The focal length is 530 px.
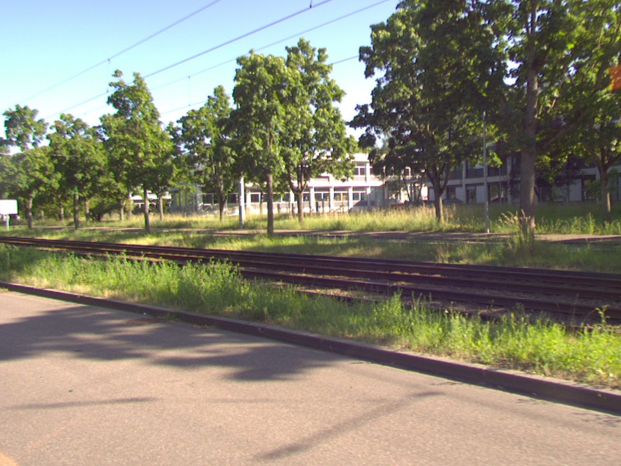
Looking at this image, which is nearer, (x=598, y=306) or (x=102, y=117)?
(x=598, y=306)

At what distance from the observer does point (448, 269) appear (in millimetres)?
14045

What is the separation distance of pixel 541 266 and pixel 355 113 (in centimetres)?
2108

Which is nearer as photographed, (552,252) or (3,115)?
(552,252)

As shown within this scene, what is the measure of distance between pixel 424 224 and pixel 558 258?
65.4ft

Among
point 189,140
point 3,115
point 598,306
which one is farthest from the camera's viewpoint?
point 3,115

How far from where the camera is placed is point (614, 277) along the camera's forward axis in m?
10.8

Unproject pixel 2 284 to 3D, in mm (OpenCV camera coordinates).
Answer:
(-6776, 1091, 12616)

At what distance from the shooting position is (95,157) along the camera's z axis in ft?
129

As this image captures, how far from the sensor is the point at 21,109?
1927 inches

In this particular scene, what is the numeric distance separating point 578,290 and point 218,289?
6464 mm

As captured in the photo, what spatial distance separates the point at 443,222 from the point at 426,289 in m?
22.1

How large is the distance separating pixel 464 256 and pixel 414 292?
200 inches

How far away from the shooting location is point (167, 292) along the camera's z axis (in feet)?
31.3

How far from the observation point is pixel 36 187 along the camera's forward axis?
50.5m

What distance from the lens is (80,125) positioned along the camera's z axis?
41.0 meters

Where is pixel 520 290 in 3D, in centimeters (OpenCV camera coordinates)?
(416, 112, 1013)

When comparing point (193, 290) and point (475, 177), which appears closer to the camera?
point (193, 290)

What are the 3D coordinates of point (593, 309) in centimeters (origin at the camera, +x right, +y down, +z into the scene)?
(432, 114, 768)

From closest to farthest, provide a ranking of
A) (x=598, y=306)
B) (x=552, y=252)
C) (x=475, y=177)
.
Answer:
(x=598, y=306), (x=552, y=252), (x=475, y=177)

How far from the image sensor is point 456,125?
32.7m

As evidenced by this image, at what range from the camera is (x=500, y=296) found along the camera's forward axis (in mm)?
9550

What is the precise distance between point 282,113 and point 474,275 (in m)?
11.2
